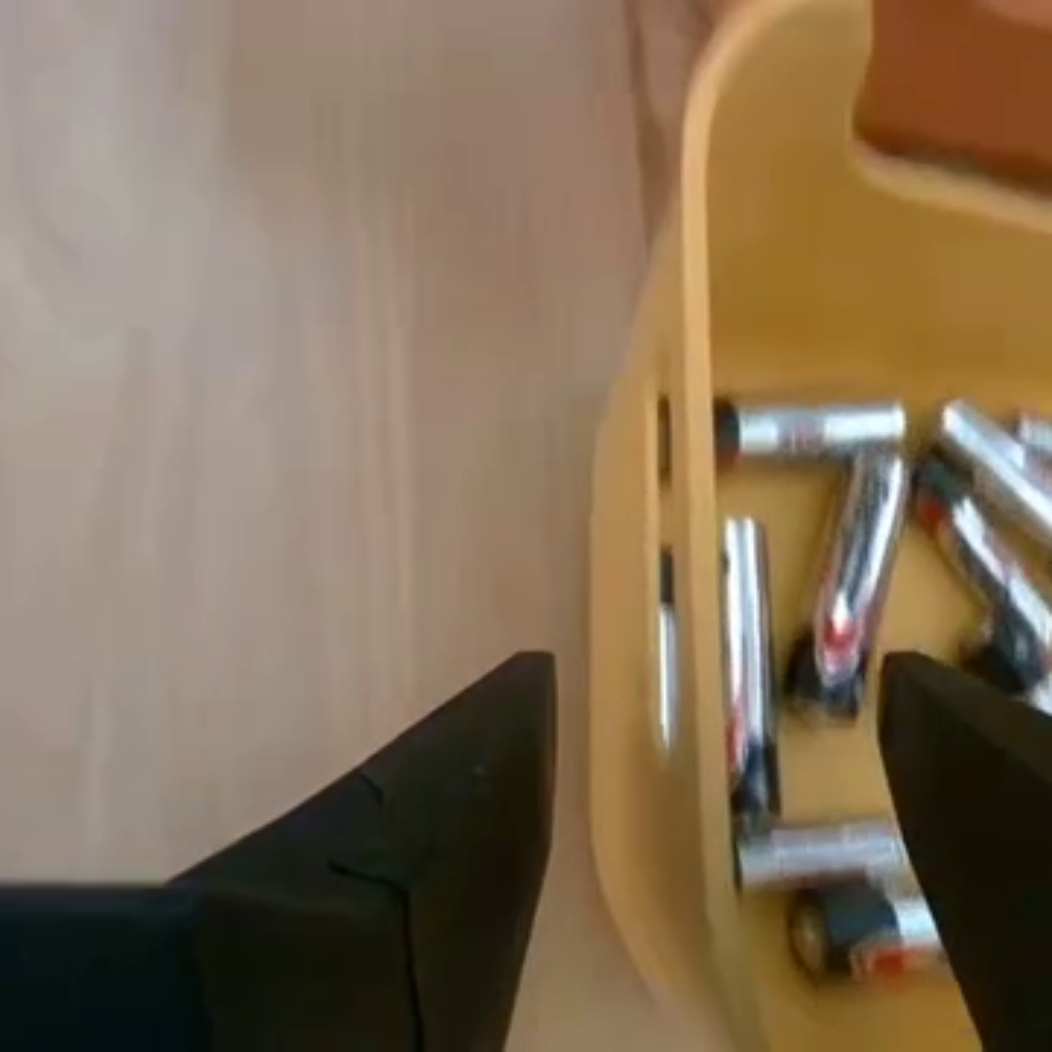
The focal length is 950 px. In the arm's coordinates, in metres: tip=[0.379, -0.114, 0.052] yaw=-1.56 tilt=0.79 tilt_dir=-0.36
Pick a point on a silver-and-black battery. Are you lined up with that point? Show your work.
Silver-and-black battery: pixel (743, 544)
Where the gripper would land if lowered straight down: (594, 762)
Gap right in the picture ≈ 0.025 m
Gap up in the picture ≈ 0.039 m
Picture right, in the arm's axes = (cos(yaw), sin(yaw)) = (cos(-1.56), sin(-1.56)) = (0.011, -1.000)
Picture up, in the arm's axes = (-sin(yaw), cos(yaw)) = (1.000, 0.011)
Move = gap right · picture right + gap up · picture up = 0.025 · (0.011, -1.000) + 0.039 · (1.000, 0.011) = (0.039, -0.025) m
Target = tip + move = (0.379, -0.114) + (0.039, -0.025) = (0.418, -0.139) m
Distance to move = √(0.039² + (-0.025)²) = 0.046 m
Lined up (within 0.02 m)? 0.046 ≥ 0.02, so no
